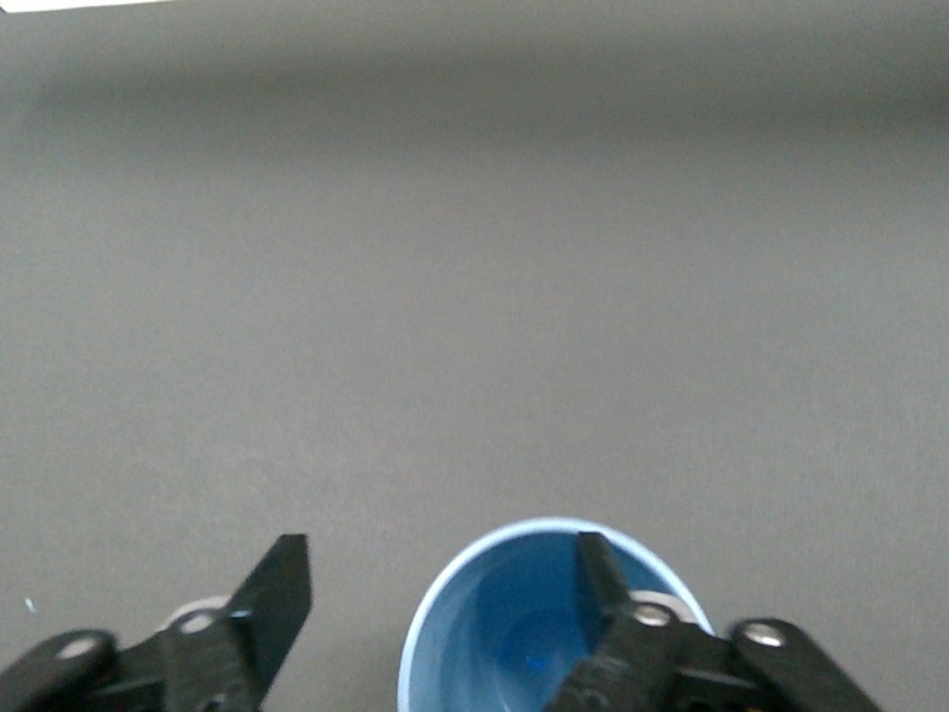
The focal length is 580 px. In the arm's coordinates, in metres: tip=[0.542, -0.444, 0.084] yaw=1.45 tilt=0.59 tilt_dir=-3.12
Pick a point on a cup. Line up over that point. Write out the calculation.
Cup: at (503, 645)
Spot straight below the gripper: (448, 584)
Gap right in the picture ≈ 0.011 m
Gap up in the picture ≈ -0.016 m
Picture right, in the arm's axes = (cos(yaw), sin(yaw)) = (cos(1.45), sin(1.45)) = (0.121, 0.993)
Picture up, in the arm's axes = (-sin(yaw), cos(yaw)) = (-0.993, 0.121)
Move = gap right × picture right + gap up × picture up = 0.011 × (0.121, 0.993) + (-0.016) × (-0.993, 0.121) = (0.017, 0.009) m
New position = tip + move = (0.542, -0.444) + (0.017, 0.009) = (0.559, -0.435) m
Length of the move = √(0.017² + 0.009²) = 0.019 m
Lined up already (within 0.02 m)? 0.019 < 0.02, so yes
